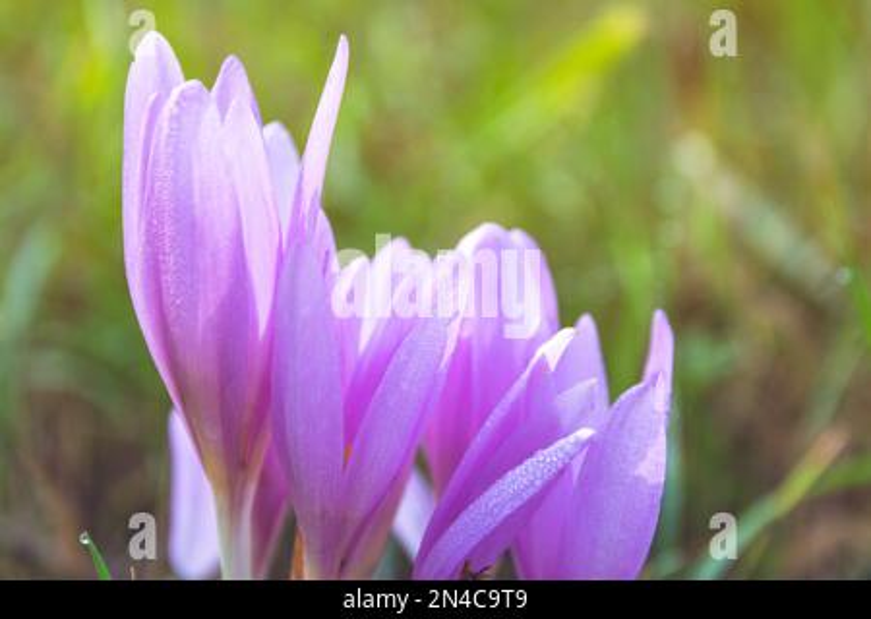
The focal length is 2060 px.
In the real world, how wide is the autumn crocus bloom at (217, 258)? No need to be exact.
3 centimetres wide.
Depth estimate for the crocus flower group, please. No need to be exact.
About 27 centimetres.
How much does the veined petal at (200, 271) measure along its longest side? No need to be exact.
Roughly 5 centimetres.
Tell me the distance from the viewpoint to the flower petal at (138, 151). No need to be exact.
That's 26 centimetres.
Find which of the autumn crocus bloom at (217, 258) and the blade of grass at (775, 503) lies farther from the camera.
The blade of grass lies farther out.
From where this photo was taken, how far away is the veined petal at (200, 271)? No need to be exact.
I'd say 26 centimetres.
